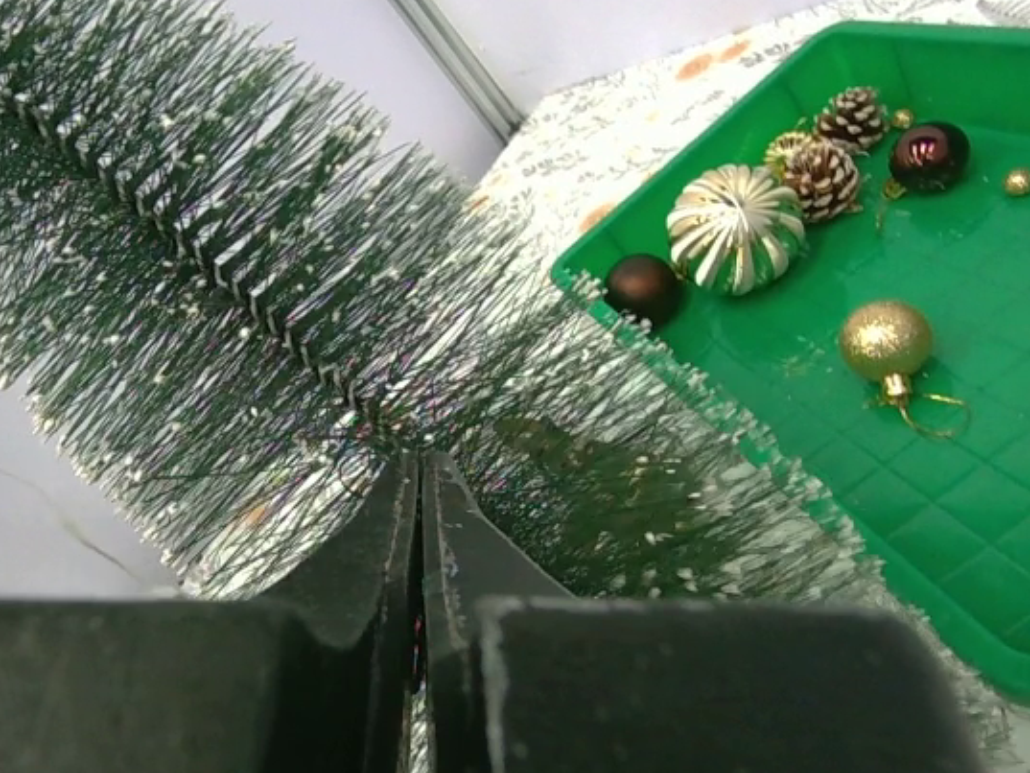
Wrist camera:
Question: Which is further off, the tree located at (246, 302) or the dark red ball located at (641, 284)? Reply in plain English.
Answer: Between the tree located at (246, 302) and the dark red ball located at (641, 284), the one lying at greater depth is the dark red ball.

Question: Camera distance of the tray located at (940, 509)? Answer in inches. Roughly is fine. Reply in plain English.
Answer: Measured from the camera, the tray located at (940, 509) is 12 in away.

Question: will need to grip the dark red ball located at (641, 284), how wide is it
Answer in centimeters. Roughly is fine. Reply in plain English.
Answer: The estimated width of the dark red ball located at (641, 284) is 5 cm.

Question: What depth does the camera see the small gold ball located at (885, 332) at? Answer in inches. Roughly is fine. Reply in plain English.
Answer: The distance from the camera to the small gold ball located at (885, 332) is 13 in.

